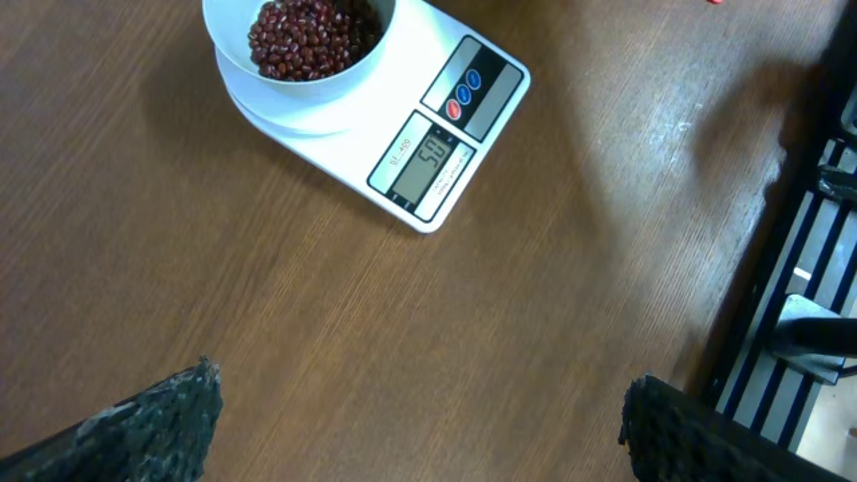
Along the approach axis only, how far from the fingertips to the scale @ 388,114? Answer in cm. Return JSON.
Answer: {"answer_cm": 25.8}
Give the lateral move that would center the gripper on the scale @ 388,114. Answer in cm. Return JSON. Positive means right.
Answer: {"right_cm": -3.0}
